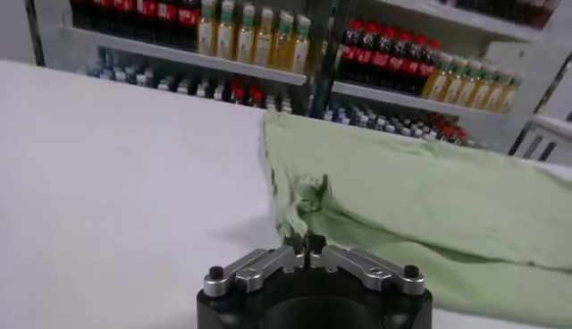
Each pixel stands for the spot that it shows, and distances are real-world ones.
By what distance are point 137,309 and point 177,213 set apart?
89 mm

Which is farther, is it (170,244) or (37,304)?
(170,244)

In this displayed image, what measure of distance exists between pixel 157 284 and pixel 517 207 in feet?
1.405

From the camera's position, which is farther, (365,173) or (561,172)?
(561,172)

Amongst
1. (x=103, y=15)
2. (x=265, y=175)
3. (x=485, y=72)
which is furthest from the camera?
(x=485, y=72)

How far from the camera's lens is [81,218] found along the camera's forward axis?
0.734ft

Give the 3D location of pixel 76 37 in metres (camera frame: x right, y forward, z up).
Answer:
(-0.734, 1.022, 0.459)

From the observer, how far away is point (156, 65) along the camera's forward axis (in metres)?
1.290

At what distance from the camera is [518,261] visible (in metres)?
0.290

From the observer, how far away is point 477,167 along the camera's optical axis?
493 millimetres

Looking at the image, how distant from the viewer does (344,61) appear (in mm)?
1166

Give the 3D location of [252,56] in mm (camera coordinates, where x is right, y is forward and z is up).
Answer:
(-129, 1127, 430)

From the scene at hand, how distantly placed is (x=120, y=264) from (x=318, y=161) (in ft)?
0.839

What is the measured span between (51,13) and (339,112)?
3.727ft

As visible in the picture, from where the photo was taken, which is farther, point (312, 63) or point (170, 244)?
point (312, 63)

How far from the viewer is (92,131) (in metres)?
0.331

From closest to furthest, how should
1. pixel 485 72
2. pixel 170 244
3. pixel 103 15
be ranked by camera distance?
pixel 170 244, pixel 103 15, pixel 485 72

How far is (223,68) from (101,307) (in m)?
1.041

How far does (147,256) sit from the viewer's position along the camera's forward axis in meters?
0.209

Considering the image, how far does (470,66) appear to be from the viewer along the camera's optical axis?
1.230 m

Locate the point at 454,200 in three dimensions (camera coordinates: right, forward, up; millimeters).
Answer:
(207, 360, -38)

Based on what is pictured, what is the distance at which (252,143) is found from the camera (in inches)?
15.49

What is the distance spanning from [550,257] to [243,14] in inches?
43.13
